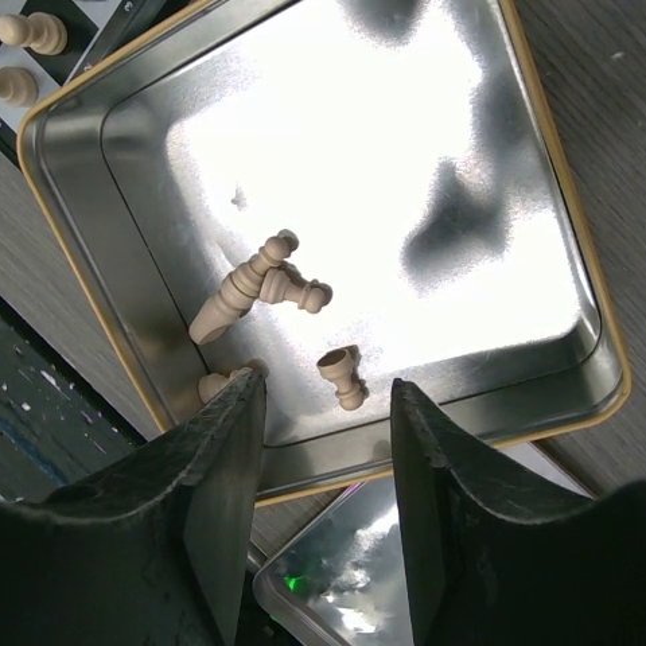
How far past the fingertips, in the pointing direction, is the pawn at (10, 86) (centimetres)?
About 15.0 cm along the axis.
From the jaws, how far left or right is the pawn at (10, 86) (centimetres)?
Estimate: 13.5 cm to the left.
